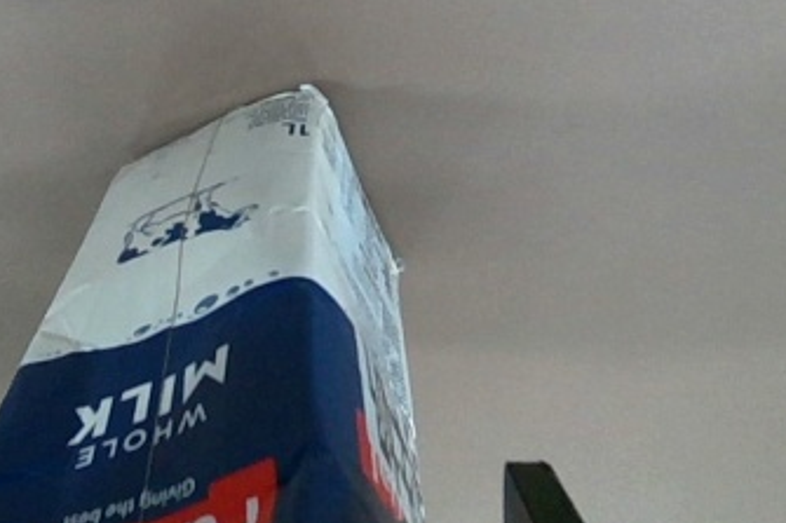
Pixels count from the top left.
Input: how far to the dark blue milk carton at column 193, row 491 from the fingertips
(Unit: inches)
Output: Around 1.0 in
